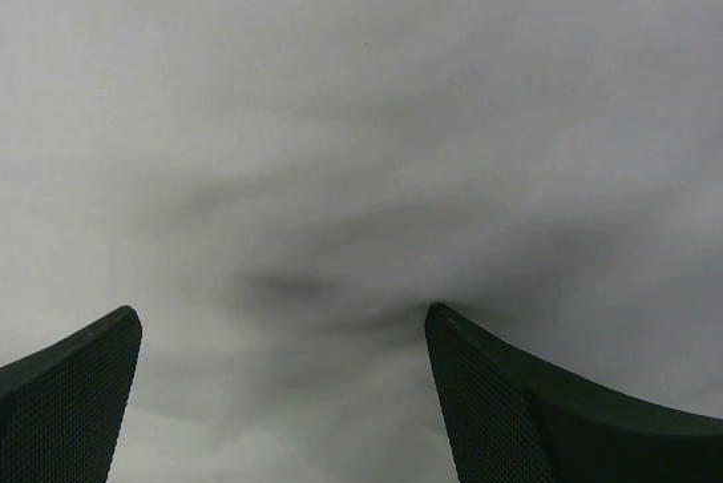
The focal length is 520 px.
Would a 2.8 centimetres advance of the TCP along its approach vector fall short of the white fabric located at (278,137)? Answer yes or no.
Yes.
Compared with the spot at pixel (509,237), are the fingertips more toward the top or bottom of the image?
Bottom.
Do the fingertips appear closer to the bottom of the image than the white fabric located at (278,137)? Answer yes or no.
Yes.
